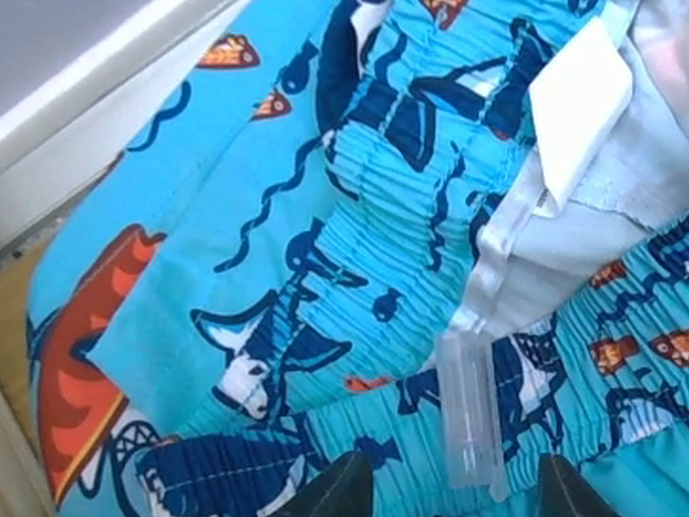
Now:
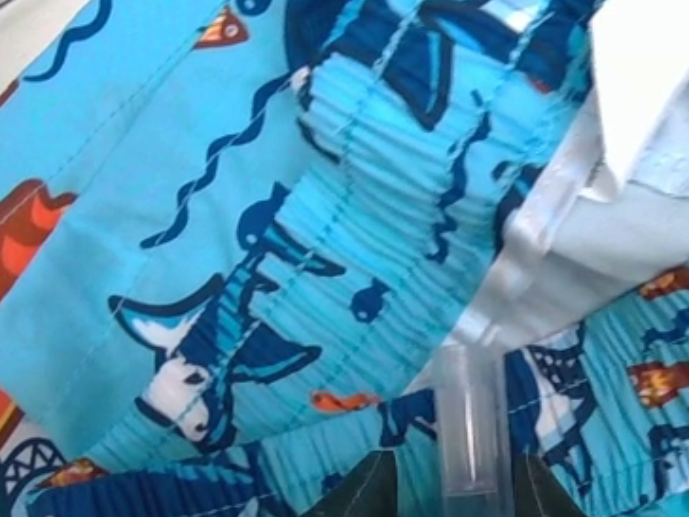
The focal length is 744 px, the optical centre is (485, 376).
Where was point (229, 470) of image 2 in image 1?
[282, 433]
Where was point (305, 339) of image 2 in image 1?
[339, 336]
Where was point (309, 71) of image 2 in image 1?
[334, 133]
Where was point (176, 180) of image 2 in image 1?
[240, 219]
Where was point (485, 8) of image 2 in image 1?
[458, 81]
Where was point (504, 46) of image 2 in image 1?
[473, 108]
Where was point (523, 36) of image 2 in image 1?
[487, 100]
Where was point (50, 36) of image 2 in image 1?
[146, 117]
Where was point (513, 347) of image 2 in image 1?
[501, 335]
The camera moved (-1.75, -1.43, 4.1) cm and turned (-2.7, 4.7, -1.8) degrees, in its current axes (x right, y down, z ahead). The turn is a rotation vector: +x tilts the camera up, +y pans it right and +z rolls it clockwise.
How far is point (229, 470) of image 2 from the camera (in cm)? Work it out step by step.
Match in image 1: (282, 433)
Lens distortion: small
Corrected for the turn = (282, 433) rotated by (2.7, -4.7, 1.8) degrees = (214, 391)
Parallax in y = 391 - 470 = -79 px
Pixels from centre = 391 - 376 = 15 px
Depth = (focal length * move down - pixels from centre * move ahead) / parallax = (744 * (-1.43) - 15 * 4.1) / (-79) = (-1063.92 - 61.5) / (-79) = -1125.42 / (-79) = 14.2 cm
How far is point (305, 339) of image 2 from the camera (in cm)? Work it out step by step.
Match in image 1: (339, 336)
Lens distortion: small
Corrected for the turn = (339, 336) rotated by (2.7, -4.7, 1.8) degrees = (276, 294)
Parallax in y = 294 - 339 = -45 px
Pixels from centre = 294 - 376 = -82 px
Depth = (focal length * move down - pixels from centre * move ahead) / parallax = (744 * (-1.43) - (-82) * 4.1) / (-45) = (-1063.92 - (-336.2)) / (-45) = -727.72 / (-45) = 16.2 cm
